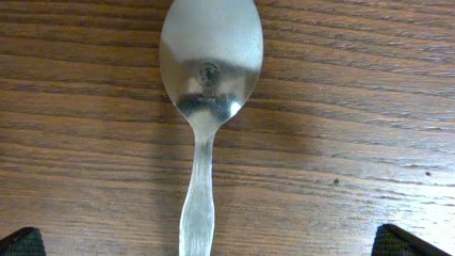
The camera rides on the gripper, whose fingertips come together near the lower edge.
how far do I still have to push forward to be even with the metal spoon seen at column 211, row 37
Roughly 2.3 centimeters.

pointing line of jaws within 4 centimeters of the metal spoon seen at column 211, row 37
No.

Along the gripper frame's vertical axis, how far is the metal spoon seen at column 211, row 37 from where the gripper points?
Up: 5.2 centimeters.

